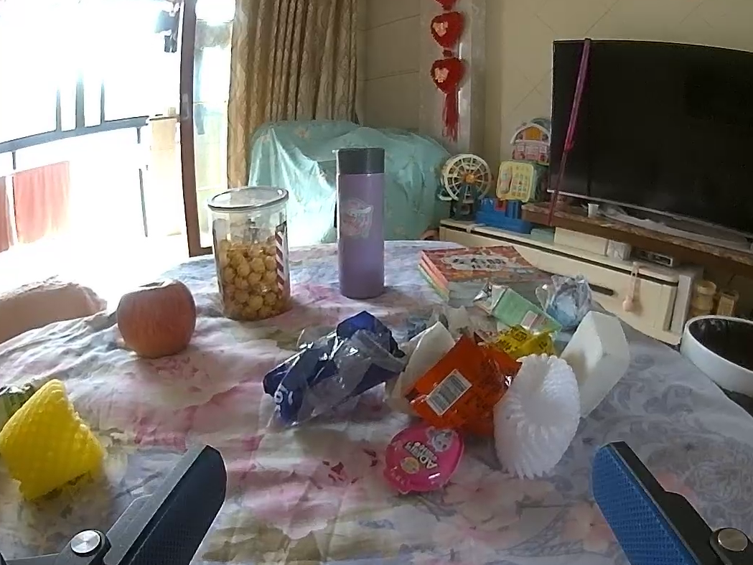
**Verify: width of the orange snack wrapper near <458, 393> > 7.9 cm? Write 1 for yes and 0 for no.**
0

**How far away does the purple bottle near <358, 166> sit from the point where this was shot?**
about 55.6 cm

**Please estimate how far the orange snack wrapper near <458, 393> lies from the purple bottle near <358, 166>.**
about 36.6 cm

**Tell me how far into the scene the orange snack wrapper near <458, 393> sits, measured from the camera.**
about 29.4 cm

